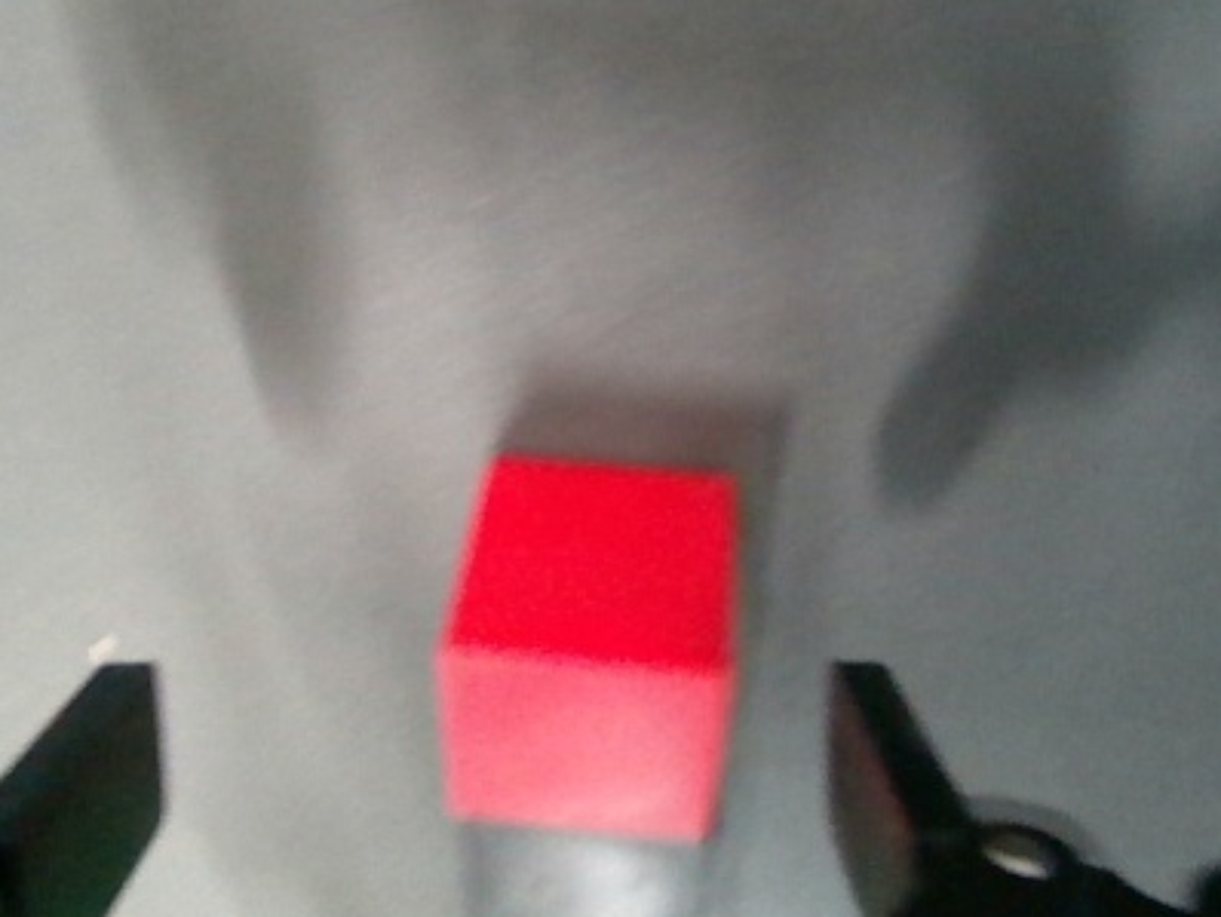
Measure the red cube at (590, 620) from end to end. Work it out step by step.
Actual size ≈ 4.7 cm
Opposite edges: (573, 829), (603, 465)
Apparent size = √((603 - 573)² + (829 - 465)²) = 365 px
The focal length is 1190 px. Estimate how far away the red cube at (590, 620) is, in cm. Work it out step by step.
Distance from the camera = focal length · actual size / apparent size = 1190 · 4.7 / 365 = 15.3 cm
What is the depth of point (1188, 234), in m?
0.138
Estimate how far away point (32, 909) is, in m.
0.117
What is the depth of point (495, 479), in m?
0.164
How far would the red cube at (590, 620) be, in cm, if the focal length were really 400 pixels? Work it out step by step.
Distance from the camera = focal length · actual size / apparent size = 400 · 4.7 / 365 = 5.2 cm
